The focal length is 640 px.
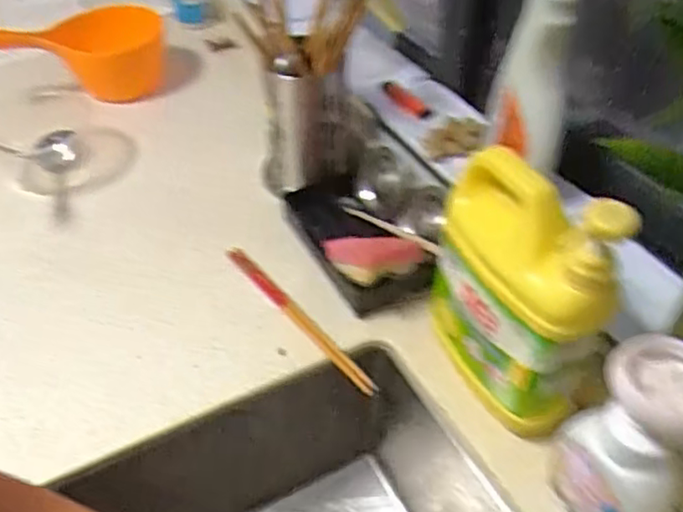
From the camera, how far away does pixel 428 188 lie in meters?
0.708

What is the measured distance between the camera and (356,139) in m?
0.742

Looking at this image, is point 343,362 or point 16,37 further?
point 16,37

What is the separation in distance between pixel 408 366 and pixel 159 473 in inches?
10.17

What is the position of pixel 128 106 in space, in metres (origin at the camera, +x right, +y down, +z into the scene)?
(-0.322, -0.226, 0.950)

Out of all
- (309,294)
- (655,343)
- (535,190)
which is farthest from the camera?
(309,294)

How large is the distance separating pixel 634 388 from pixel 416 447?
39.3 cm

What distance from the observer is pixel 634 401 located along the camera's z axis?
16.43 inches

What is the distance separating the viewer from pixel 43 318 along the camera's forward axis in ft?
2.267

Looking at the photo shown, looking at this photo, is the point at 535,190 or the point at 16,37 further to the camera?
the point at 16,37

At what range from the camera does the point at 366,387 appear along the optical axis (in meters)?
0.603

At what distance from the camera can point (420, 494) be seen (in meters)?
0.789

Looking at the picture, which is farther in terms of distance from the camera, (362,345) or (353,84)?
(353,84)

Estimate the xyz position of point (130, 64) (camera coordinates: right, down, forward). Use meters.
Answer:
(-0.340, -0.311, 1.017)

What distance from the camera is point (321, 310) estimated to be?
669mm

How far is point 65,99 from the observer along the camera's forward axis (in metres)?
0.912

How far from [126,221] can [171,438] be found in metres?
0.316

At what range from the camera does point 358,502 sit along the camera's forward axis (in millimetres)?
752

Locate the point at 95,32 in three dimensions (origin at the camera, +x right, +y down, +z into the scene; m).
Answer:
(-0.408, -0.372, 1.041)

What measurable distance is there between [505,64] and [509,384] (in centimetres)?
29.0

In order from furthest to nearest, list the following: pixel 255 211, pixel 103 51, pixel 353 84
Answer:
pixel 103 51
pixel 353 84
pixel 255 211

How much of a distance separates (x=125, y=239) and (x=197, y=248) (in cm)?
9.4

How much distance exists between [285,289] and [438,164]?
21.7 centimetres
